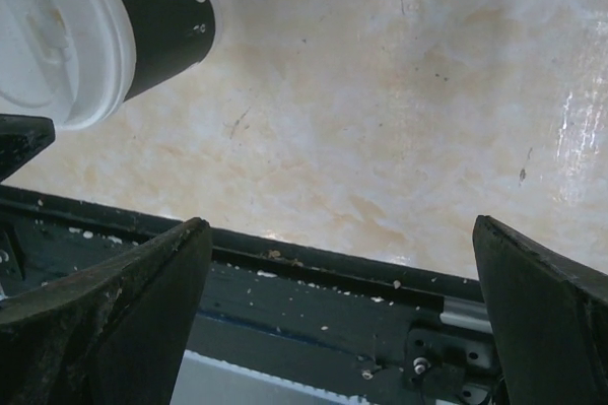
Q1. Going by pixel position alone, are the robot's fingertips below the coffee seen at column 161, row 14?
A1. Yes.

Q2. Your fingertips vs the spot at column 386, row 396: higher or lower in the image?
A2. In the image, the fingertips appear higher than the spot at column 386, row 396.

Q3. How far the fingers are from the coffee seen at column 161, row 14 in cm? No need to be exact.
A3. About 16 cm straight-line.

